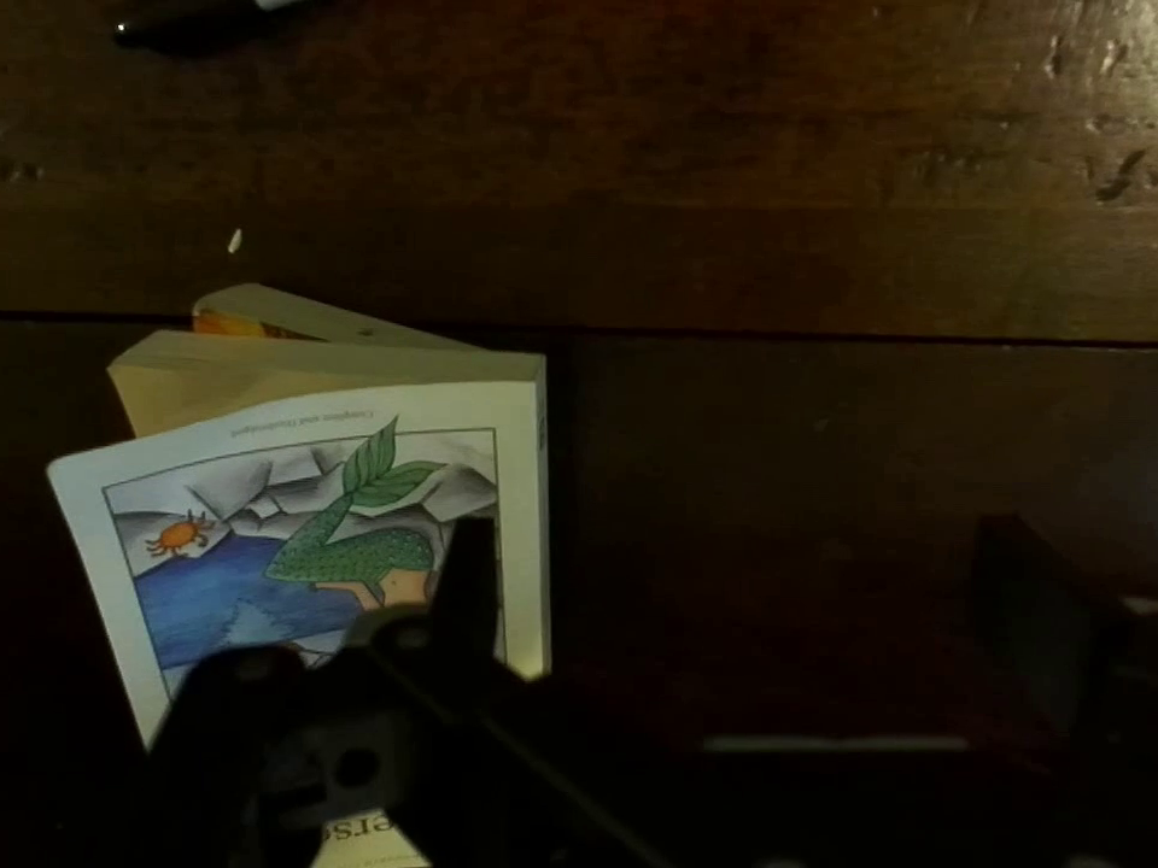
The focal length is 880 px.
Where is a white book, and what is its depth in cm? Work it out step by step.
Location: (259, 520)
Endpoints: (93, 591), (544, 514)
Apparent size = √((544 − 93)² + (591 − 514)²) = 458 px
Real size ≈ 12.5 cm
Depth = focal length × real size ÷ apparent size = 880 × 12.5 ÷ 458 = 24.0 cm
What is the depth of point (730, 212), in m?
0.275
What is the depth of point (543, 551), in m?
0.283
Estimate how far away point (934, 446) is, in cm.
29.2
